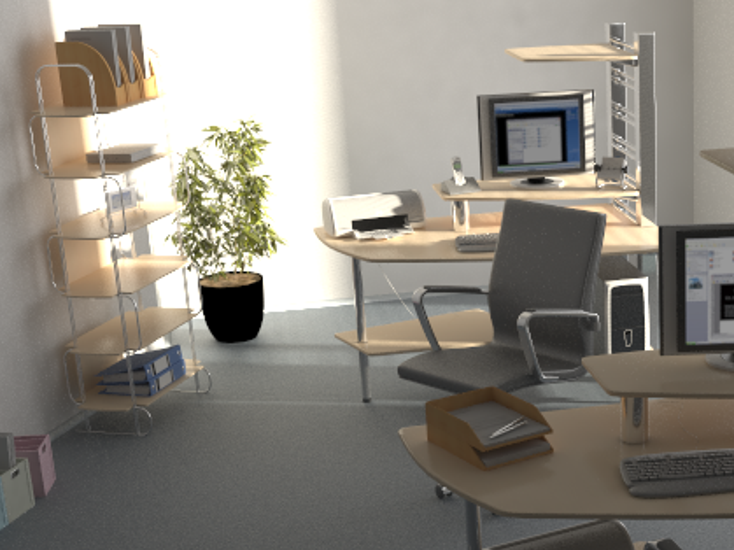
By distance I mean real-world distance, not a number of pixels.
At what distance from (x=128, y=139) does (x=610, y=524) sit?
12.4 ft

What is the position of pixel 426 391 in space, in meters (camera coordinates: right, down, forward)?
(0.27, 0.53, 7.12)

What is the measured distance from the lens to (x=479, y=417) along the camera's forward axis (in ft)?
14.3

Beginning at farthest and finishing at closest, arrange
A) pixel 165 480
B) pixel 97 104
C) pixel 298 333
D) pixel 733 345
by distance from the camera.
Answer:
pixel 298 333 > pixel 97 104 > pixel 165 480 > pixel 733 345

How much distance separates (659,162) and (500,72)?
105 centimetres

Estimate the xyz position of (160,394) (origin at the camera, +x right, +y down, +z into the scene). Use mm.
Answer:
(-894, 529, 6914)

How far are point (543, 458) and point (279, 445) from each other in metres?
2.52

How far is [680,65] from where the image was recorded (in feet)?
28.2

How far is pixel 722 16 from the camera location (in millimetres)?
8074

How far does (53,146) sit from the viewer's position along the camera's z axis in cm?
678

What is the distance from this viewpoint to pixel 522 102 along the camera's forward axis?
6905 millimetres

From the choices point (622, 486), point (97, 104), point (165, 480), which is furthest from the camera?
point (97, 104)

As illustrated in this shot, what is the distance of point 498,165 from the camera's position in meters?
6.97

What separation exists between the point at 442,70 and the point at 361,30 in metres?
0.47

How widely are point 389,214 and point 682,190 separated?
8.09ft

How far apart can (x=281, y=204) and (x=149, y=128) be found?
30.5 inches

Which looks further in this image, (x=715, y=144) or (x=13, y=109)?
(x=715, y=144)

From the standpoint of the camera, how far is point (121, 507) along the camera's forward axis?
604cm

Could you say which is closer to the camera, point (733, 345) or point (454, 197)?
point (733, 345)

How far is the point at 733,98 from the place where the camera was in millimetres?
8009

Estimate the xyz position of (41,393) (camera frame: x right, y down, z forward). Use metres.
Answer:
(-1.38, 0.51, 6.81)

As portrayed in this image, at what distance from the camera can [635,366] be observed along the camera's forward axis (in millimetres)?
4414

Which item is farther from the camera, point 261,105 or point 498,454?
point 261,105
